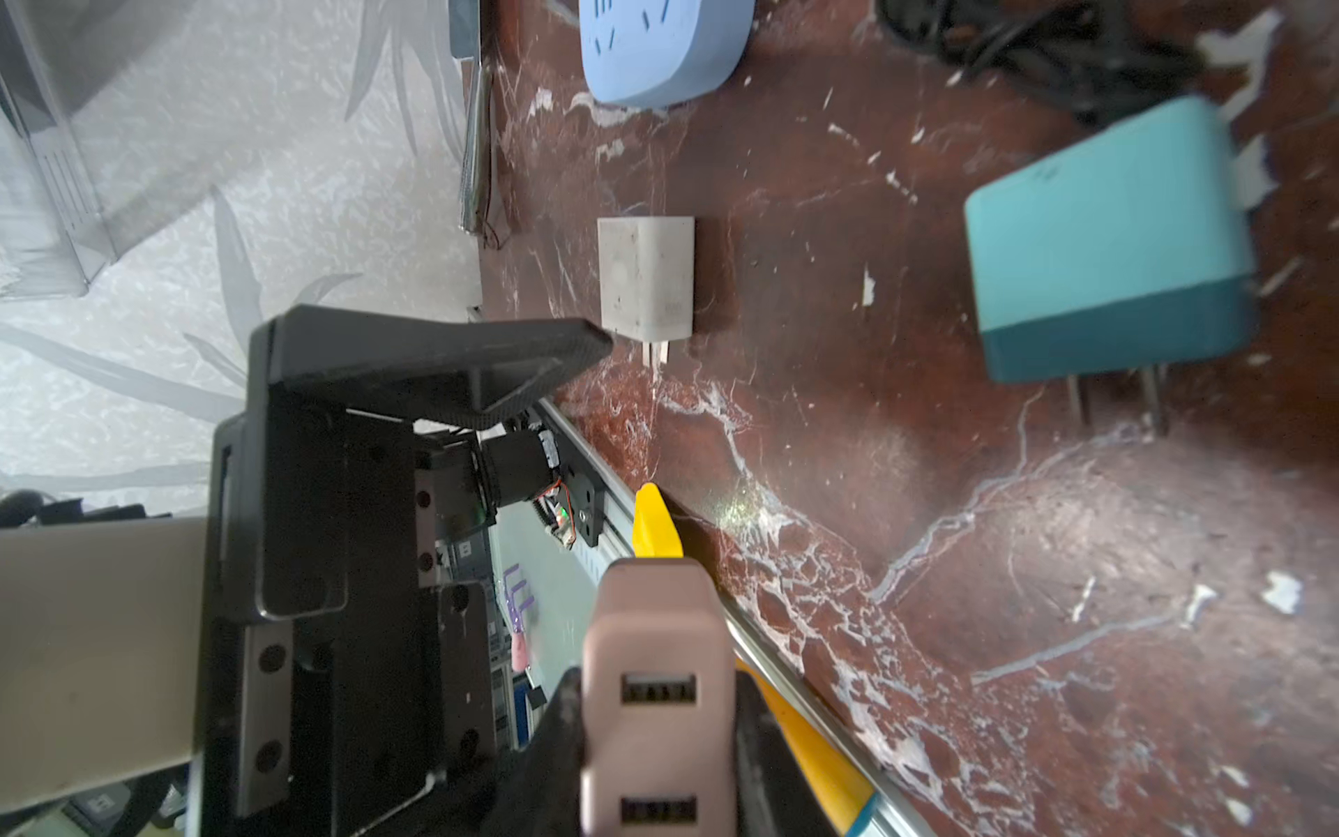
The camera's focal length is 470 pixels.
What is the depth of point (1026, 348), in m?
0.109
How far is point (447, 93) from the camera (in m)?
0.562
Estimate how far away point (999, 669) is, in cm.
15.5
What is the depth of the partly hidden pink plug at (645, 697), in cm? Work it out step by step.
Real span ≈ 2.5 cm
Edges: (581, 697), (735, 697)
Span in the image = 735 - 581 = 154 px
Distance from the camera = focal length * real span / span in the image = 470 * 2.5 / 154 = 7.6 cm
